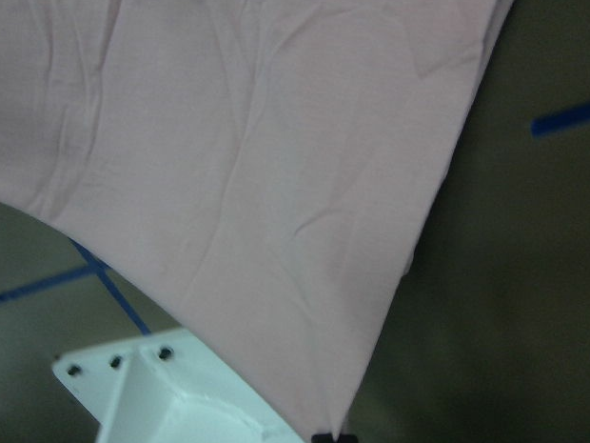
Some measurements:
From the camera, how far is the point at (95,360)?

roughly 44 centimetres

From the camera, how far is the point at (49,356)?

roughly 46 centimetres

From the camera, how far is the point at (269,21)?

roughly 24 centimetres

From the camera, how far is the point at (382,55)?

roughly 24 centimetres

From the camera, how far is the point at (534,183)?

roughly 24 centimetres

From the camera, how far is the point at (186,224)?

roughly 29 centimetres

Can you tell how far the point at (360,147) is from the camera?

roughly 25 centimetres

